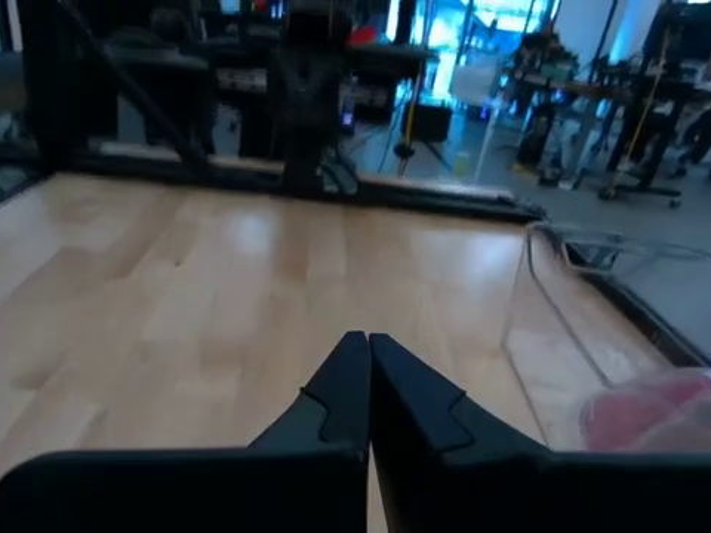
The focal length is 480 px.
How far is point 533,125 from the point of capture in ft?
15.735

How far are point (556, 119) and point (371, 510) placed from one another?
16.655 ft

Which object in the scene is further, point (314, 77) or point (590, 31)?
point (590, 31)

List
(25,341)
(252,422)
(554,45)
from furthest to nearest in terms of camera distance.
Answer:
(554,45)
(25,341)
(252,422)

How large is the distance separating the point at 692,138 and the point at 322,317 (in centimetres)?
524.4

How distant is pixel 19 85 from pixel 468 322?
9.688 feet

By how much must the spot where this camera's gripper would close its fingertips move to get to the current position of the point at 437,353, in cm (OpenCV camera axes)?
(6.7, 5.5, 30.9)

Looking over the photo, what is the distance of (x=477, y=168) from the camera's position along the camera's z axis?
4.111m

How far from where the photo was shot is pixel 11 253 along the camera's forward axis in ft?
1.487

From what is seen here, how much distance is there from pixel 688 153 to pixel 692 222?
3.717 feet

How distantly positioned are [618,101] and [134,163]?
4.461 m

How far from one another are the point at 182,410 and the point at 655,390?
271mm

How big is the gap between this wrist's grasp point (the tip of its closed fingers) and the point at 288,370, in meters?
0.270

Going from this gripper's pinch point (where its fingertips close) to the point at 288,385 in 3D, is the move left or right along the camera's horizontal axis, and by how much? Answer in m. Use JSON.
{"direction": "left", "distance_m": 0.053}

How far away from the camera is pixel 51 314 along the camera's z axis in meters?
0.378

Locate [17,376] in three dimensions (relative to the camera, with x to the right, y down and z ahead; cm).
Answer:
(-23.4, 7.6, 31.3)

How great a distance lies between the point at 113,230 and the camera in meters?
0.531

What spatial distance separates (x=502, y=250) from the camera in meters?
0.644

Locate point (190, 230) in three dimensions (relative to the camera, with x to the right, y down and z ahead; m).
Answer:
(-0.197, -0.043, 0.561)

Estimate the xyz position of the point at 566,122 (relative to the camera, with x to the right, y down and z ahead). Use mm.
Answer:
(2001, -1376, 4715)

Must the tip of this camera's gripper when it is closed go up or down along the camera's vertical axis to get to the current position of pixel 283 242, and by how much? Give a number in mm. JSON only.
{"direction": "up", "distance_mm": 48}

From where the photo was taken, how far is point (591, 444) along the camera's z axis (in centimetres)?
27.8

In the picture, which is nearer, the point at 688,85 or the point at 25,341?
the point at 25,341

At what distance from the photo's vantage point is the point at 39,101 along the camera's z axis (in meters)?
0.631

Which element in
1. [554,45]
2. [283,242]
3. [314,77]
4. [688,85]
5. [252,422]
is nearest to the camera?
[252,422]

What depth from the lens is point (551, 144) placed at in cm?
480.6

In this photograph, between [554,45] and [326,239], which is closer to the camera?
[326,239]
